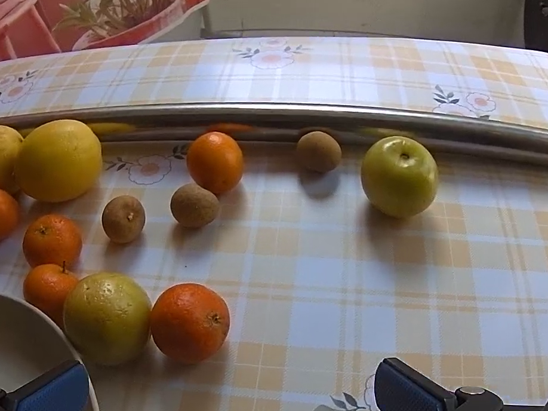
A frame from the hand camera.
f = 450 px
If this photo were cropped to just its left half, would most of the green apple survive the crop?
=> no
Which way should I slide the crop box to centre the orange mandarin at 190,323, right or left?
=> left
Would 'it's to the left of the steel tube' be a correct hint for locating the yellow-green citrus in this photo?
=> yes
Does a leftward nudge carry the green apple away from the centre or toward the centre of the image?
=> toward the centre
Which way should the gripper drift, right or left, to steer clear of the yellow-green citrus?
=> right
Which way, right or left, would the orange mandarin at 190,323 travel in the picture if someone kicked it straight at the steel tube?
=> right
